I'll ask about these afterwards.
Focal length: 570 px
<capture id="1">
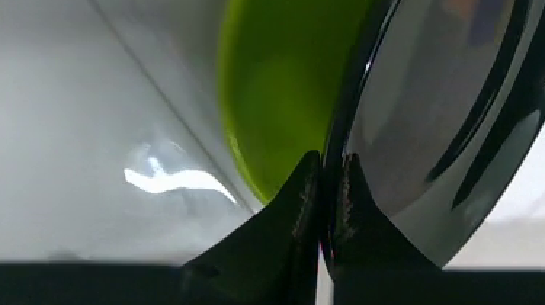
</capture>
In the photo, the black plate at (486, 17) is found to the right of the gripper.
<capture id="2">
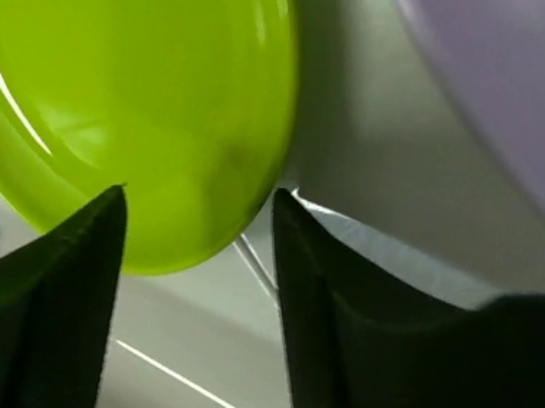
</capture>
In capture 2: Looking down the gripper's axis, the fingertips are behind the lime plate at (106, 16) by 5.0 centimeters.
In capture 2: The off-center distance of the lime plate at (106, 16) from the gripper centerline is 2.8 centimeters to the left.
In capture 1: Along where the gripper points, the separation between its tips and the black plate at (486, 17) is 4.8 centimeters.
